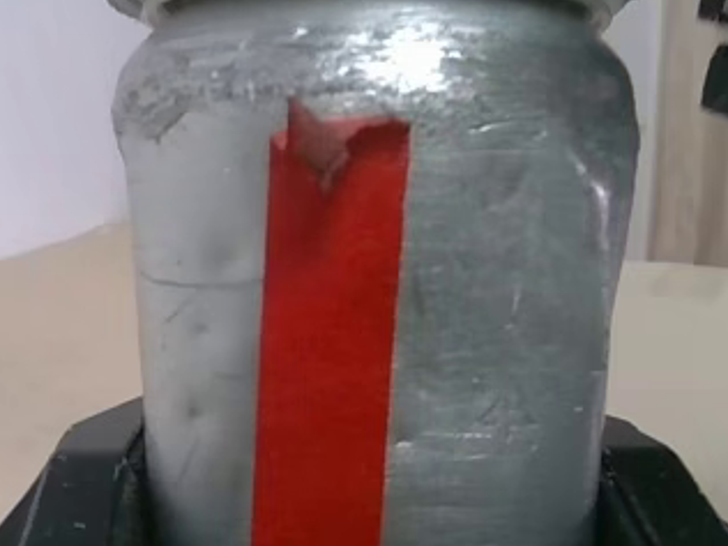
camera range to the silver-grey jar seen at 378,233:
62 mm
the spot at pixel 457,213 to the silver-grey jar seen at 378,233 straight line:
5 mm
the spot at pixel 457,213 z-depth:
63 mm
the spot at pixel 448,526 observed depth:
65 mm
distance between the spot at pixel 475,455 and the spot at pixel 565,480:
9 mm
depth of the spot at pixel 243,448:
66 mm
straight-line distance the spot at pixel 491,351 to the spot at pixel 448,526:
13 mm
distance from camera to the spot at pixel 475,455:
65 mm
